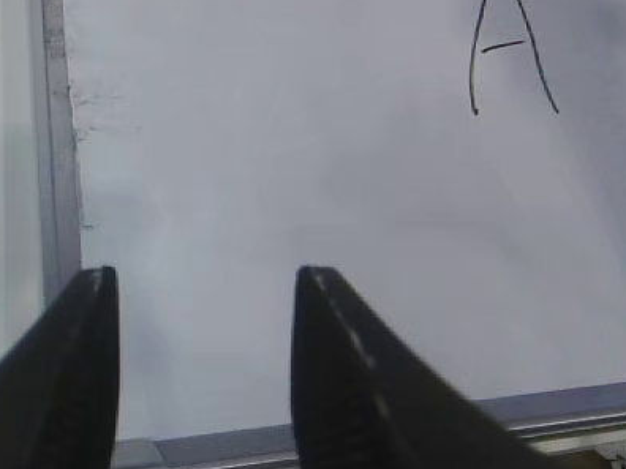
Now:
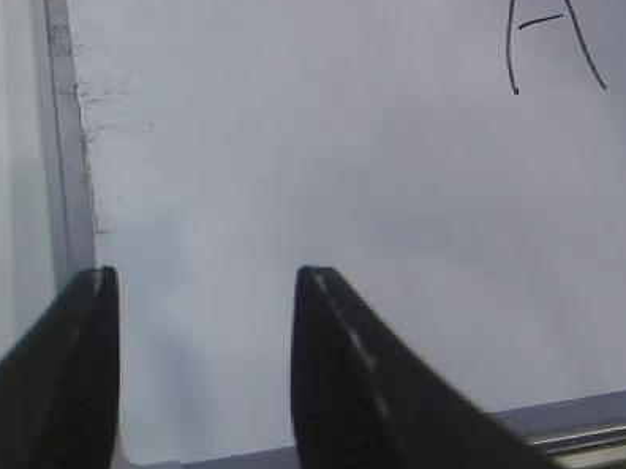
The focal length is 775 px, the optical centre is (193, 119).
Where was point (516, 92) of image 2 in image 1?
[475, 112]
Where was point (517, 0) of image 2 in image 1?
[482, 25]
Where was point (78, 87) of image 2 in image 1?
[70, 89]
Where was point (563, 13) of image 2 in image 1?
[524, 39]
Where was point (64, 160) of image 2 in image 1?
[55, 157]
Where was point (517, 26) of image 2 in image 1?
[481, 49]
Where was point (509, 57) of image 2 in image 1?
[472, 79]
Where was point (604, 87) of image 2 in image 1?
[557, 112]
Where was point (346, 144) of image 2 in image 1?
[318, 154]
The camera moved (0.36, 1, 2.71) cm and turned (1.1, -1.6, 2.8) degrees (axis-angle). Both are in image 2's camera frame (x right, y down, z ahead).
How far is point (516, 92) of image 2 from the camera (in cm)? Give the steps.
In image 1: (475, 112)
Lens distortion: small
With the camera's turn undone = (475, 112) rotated by (-1.1, 1.6, -2.8) degrees = (499, 112)
Parallax in y = 112 - 92 = 20 px
Pixels from centre = 112 - 119 = -7 px
Depth = (focal length * move down - pixels from centre * move ahead) / parallax = (775 * 1 - (-7) * 2.71) / 20 = (775 - (-18.97)) / 20 = 793.97 / 20 = 39.7 cm
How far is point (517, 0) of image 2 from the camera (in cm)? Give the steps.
In image 1: (482, 25)
Lens distortion: small
With the camera's turn undone = (482, 25) rotated by (-1.1, 1.6, -2.8) degrees = (502, 24)
Parallax in y = 24 - 0 = 24 px
Pixels from centre = 24 - 119 = -95 px
Depth = (focal length * move down - pixels from centre * move ahead) / parallax = (775 * 1 - (-95) * 2.71) / 24 = (775 - (-257.45)) / 24 = 1032.45 / 24 = 43.0 cm
